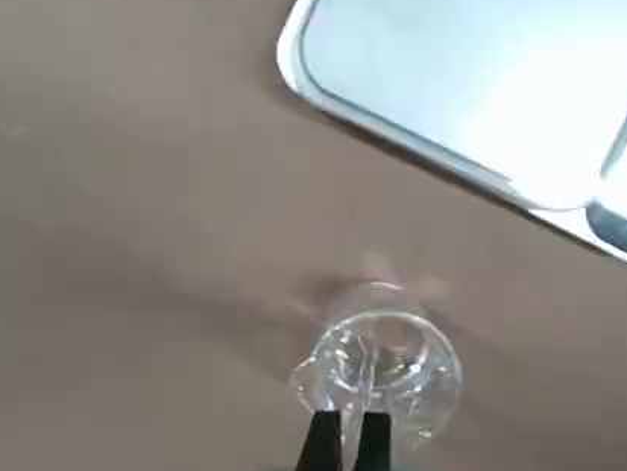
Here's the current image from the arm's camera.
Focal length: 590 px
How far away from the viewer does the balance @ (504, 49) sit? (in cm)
Its depth is about 24 centimetres.
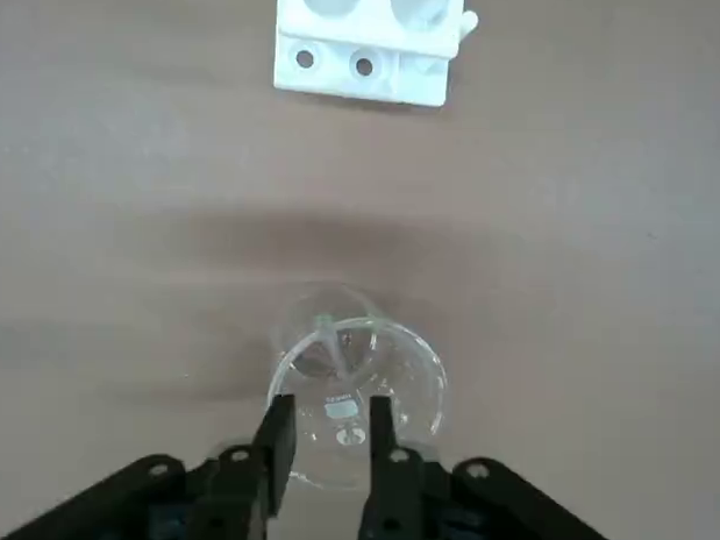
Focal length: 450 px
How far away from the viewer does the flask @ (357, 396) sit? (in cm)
Its depth is about 28 centimetres.
